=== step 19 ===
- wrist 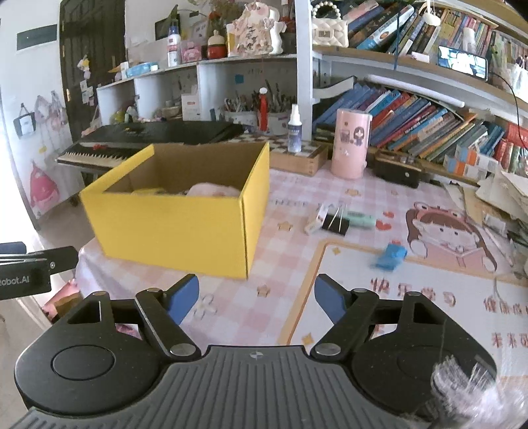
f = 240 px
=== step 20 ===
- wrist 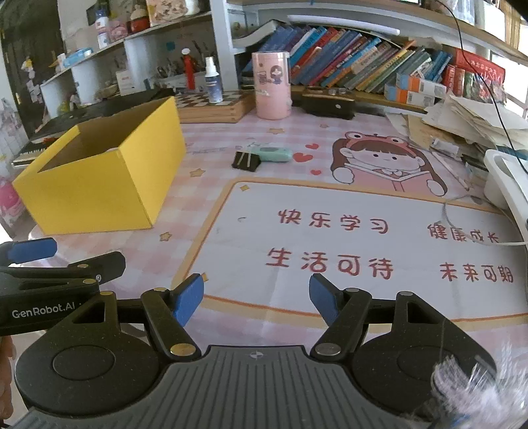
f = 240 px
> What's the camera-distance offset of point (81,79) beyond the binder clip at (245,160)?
~42.6 centimeters.
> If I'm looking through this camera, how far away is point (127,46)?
~64.2 centimeters.
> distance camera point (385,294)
~20.6 centimeters.
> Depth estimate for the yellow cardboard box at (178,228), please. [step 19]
~27.5 centimeters.
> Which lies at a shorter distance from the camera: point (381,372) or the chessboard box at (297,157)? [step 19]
Point (381,372).
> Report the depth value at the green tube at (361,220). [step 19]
~38.3 centimeters.
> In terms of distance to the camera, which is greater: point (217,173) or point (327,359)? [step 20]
Point (217,173).
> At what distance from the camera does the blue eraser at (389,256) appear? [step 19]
~30.2 centimeters.
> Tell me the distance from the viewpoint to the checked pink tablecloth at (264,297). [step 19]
~28.3 centimeters.
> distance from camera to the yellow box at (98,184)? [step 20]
~24.9 centimeters.
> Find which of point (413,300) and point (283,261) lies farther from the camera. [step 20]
Point (283,261).
